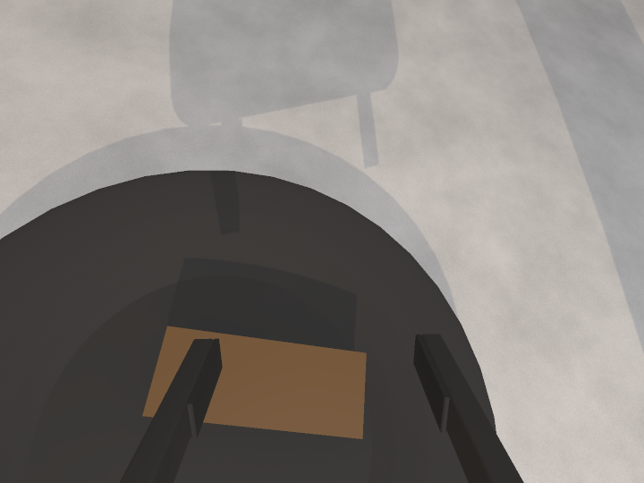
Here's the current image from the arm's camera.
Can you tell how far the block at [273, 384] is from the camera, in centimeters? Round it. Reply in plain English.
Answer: Looks like 15 cm.
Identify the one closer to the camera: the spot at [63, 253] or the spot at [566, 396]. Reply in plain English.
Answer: Should be the spot at [63, 253].
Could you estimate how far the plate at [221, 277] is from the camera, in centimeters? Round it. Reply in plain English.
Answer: Looks like 18 cm.
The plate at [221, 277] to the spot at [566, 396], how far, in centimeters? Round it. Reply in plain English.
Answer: That's roughly 18 cm.
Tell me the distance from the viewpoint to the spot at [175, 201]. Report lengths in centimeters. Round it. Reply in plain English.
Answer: 18 cm from the camera.
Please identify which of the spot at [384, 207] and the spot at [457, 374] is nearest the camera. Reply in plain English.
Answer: The spot at [457, 374], by the look of it.
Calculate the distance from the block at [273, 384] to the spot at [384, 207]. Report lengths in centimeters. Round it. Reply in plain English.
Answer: About 12 cm.
